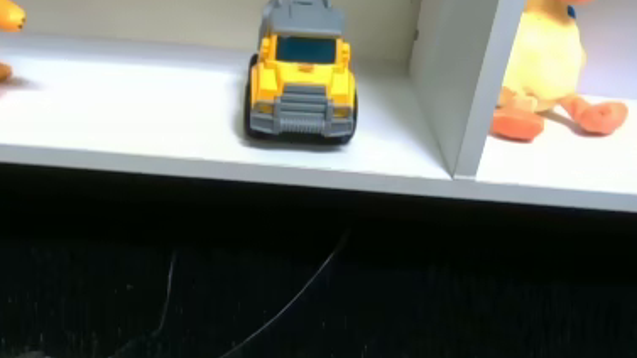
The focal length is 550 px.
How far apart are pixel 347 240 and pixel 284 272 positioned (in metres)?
0.061

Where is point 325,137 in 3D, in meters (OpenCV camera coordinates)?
(0.003, -0.023, 0.319)

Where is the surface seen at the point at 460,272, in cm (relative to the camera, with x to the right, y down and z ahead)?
(9.8, 6.5, 37.9)

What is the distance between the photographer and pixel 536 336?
0.328 meters

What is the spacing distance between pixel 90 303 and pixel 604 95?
0.401 m

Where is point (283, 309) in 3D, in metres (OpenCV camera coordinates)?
(-0.022, 0.080, 0.328)

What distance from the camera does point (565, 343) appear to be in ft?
1.070

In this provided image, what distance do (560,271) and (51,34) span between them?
43.6 centimetres

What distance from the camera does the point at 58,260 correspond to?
34.8 cm

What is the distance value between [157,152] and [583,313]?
0.924 ft

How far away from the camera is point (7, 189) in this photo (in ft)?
1.369

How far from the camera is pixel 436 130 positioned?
34.1cm

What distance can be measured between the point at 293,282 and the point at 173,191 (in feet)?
0.473

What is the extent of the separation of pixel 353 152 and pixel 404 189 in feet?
0.118

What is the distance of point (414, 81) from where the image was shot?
1.363ft

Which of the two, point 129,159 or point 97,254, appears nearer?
point 129,159

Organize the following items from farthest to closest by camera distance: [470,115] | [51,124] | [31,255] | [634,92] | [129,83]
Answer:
[634,92], [129,83], [31,255], [51,124], [470,115]

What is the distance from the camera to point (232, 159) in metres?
0.294

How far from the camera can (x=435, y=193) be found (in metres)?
0.301

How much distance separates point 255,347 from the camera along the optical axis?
29.8 cm

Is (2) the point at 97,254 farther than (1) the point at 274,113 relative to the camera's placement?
Yes

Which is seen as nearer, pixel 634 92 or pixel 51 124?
pixel 51 124

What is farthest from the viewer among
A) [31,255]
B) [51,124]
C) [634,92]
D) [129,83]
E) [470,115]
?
[634,92]
